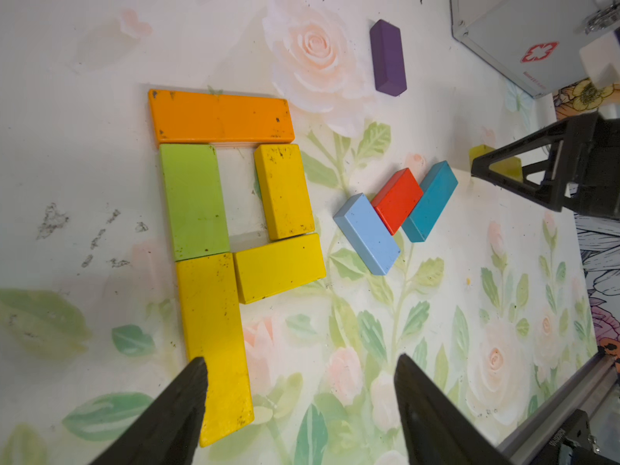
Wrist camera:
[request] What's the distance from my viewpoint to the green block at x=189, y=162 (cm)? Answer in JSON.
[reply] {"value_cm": 14.7}
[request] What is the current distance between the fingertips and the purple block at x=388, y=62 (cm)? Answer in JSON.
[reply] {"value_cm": 26.0}
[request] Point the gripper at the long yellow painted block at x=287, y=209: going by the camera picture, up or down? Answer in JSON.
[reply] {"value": "up"}
